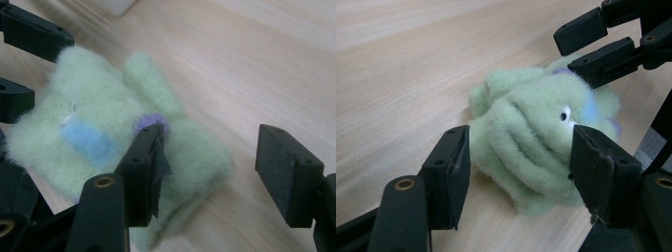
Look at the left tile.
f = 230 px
Does the toy at column 109, row 142 or pixel column 72, row 24 sit farther from the camera?
Answer: pixel column 72, row 24
Need depth of pixel column 303, row 138 from the camera.
Answer: around 118 mm
distance from camera to pixel column 184, row 150?
Answer: around 117 mm
How far away from the viewer does pixel column 226, row 195 sit?
Answer: around 123 mm
